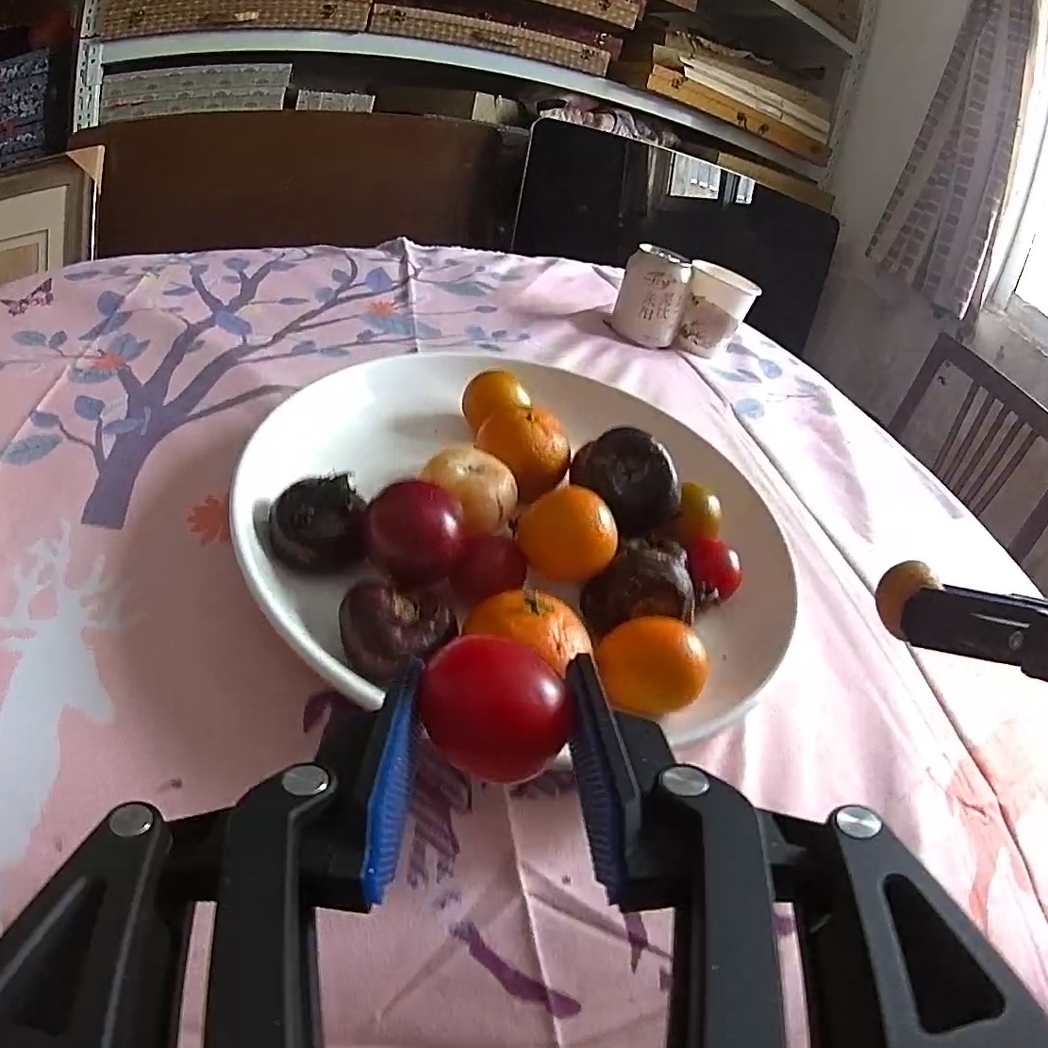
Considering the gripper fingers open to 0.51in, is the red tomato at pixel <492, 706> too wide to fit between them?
yes
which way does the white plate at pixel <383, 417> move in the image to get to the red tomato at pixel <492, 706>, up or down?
down
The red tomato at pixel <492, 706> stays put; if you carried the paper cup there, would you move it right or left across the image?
left
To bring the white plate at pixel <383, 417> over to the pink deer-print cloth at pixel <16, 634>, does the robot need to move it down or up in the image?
down
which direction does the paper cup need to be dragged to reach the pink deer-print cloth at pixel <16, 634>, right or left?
left
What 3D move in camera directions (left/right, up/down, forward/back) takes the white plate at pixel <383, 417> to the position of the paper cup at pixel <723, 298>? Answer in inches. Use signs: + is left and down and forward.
[-11.0, -6.3, +7.2]
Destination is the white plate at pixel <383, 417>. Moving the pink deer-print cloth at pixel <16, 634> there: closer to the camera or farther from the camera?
farther
